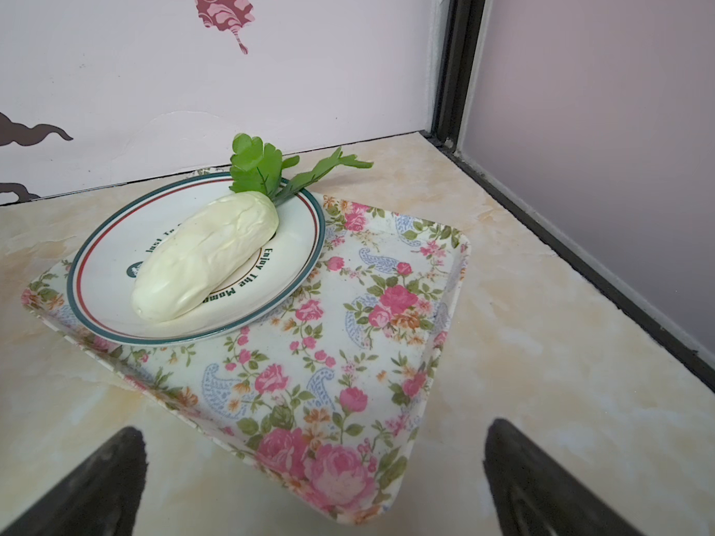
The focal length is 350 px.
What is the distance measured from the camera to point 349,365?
0.741 feet

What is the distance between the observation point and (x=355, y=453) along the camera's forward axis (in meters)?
0.190

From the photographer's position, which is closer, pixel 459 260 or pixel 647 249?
pixel 459 260

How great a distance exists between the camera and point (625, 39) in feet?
0.971

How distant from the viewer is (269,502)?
174 millimetres

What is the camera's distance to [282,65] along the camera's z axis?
41.8cm

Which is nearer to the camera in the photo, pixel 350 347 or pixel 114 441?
pixel 114 441

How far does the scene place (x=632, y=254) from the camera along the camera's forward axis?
0.331m

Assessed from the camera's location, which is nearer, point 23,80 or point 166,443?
point 166,443

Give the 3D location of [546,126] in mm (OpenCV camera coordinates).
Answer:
(193, -139, 382)

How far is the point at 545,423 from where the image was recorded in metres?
0.211

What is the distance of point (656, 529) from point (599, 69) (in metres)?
0.312

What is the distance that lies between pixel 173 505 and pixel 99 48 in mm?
426

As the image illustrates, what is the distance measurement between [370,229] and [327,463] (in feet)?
0.615

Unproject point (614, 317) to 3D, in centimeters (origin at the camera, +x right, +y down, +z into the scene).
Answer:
(17.3, 3.0, 26.5)

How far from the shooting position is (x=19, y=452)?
0.589 ft

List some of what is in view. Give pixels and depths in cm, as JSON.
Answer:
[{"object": "floral tray", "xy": [369, 378], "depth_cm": 22.0}]

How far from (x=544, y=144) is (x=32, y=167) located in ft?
1.949
